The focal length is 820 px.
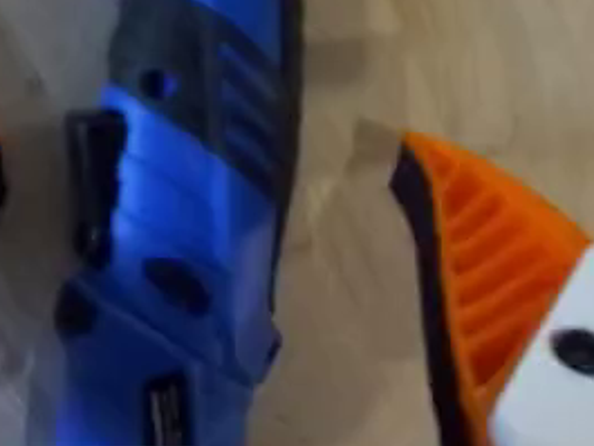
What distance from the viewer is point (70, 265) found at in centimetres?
21.0

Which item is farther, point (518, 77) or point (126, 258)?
point (518, 77)

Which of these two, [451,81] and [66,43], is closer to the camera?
[66,43]

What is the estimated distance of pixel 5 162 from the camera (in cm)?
19.5

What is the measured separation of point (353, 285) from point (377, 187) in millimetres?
30

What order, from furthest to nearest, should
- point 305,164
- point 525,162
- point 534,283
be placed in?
1. point 525,162
2. point 305,164
3. point 534,283

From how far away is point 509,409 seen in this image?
14.2 cm

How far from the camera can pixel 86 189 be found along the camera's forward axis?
0.633ft

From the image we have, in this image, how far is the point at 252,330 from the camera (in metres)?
0.200

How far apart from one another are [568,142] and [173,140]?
0.135 meters

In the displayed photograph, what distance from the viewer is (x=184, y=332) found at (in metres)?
0.193

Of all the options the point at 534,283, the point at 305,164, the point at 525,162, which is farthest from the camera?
the point at 525,162

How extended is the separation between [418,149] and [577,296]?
0.052m

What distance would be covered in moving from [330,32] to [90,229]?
8.6 cm

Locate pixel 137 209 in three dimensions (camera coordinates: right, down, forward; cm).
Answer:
(-3.8, -0.3, 19.4)

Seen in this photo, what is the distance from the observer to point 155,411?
0.192m

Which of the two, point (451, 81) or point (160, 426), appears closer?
point (160, 426)

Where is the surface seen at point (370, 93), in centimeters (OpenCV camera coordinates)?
(2.0, -3.7, 23.4)

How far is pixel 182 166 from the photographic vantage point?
0.632 feet

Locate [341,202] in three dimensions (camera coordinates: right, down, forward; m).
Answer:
(0.012, -0.006, 0.239)

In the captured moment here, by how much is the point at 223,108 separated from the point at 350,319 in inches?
3.45

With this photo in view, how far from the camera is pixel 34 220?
0.667 feet

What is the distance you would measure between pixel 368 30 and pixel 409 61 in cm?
1.6
